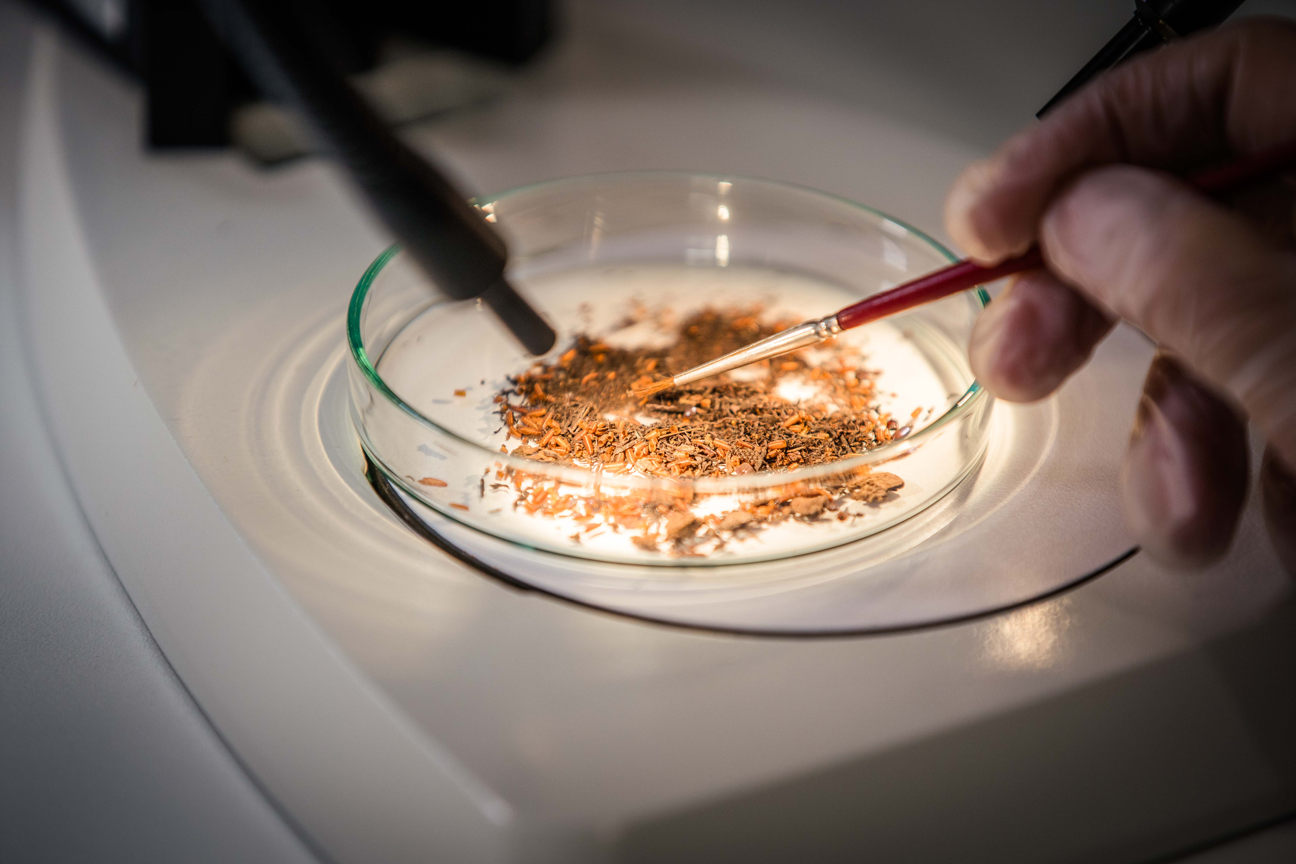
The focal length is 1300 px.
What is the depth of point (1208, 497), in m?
0.16
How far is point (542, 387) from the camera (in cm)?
20.1
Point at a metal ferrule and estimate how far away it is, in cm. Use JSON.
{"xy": [766, 349], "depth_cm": 18.8}
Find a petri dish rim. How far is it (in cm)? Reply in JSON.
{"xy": [647, 481], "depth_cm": 16.0}
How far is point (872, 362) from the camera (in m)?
0.21
